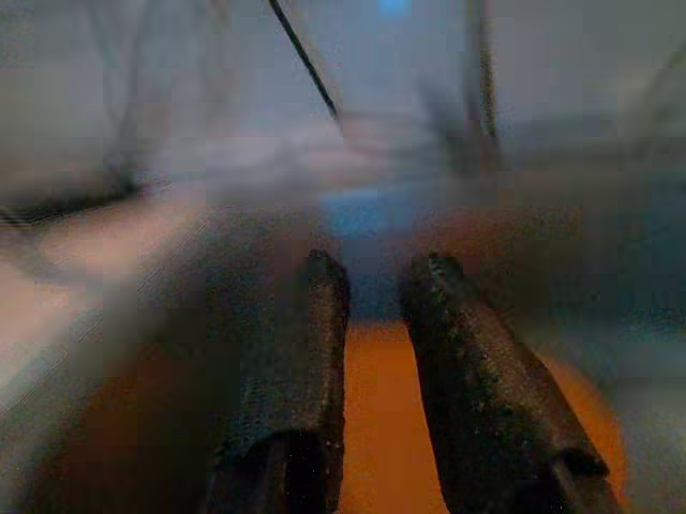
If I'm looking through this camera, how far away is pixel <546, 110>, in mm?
approximately 412 millimetres
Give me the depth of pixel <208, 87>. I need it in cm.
approximately 45.9 centimetres
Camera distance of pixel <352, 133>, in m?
approximately 0.448 metres
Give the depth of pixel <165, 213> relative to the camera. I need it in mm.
approximately 460 millimetres
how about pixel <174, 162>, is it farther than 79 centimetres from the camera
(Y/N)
N
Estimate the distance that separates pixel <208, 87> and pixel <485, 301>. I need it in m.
approximately 0.457 metres
